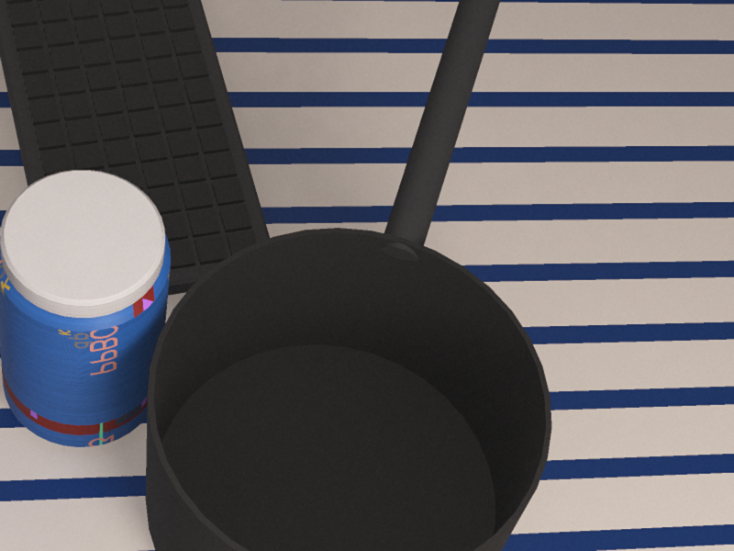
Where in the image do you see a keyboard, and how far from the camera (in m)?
(135, 115), 1.066 m

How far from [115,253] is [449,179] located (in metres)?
0.298

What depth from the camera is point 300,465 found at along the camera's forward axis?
971 millimetres

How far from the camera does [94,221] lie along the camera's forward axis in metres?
0.864

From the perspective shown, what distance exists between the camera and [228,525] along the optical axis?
94.6 centimetres

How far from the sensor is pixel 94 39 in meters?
1.093

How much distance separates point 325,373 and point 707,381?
22.7 cm

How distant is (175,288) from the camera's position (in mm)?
1015

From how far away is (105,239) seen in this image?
859mm

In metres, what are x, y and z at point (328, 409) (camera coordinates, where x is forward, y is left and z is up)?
(0.992, 0.021, -0.075)

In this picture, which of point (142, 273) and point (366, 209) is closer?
point (142, 273)

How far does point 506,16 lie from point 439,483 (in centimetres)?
35.0

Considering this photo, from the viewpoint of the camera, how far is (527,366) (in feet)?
2.975

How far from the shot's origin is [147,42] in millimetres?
1097

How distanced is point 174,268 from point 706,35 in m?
0.410

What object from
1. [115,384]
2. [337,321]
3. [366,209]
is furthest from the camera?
[366,209]

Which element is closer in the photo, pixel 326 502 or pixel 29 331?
pixel 29 331

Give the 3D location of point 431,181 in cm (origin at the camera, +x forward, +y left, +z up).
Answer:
(94.1, -3.4, 5.0)
